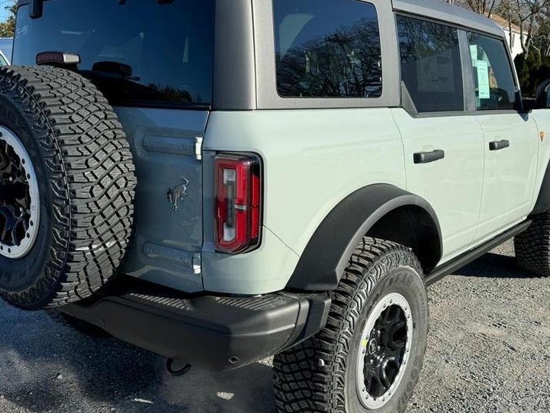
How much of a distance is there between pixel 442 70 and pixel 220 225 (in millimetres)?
1820

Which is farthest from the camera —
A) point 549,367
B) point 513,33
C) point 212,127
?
point 513,33

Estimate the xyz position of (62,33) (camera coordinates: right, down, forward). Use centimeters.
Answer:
(-99, -81, 280)

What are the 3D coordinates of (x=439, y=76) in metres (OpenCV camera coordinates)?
(0.88, -0.70, 3.27)

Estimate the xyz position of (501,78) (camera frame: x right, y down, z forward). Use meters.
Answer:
(1.49, -0.84, 4.03)

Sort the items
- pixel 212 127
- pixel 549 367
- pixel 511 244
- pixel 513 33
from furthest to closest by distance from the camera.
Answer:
pixel 513 33 > pixel 511 244 > pixel 549 367 > pixel 212 127

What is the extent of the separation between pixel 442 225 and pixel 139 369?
1.80 m

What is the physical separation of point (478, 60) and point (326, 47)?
1.62 m

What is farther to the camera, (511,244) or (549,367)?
(511,244)

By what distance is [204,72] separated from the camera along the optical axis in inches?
86.5

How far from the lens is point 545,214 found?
15.0 feet

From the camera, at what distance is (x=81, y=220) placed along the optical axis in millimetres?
2068

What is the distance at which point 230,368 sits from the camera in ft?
6.96

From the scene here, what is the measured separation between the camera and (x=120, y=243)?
2.21m

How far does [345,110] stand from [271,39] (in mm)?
481

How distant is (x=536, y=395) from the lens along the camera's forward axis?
310 centimetres

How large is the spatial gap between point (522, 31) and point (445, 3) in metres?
48.5

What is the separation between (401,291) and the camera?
106 inches

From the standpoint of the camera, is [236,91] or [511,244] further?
[511,244]

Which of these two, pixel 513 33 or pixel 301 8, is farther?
pixel 513 33

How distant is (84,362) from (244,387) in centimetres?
94

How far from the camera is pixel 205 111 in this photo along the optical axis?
7.07 ft

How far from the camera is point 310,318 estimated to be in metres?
2.24
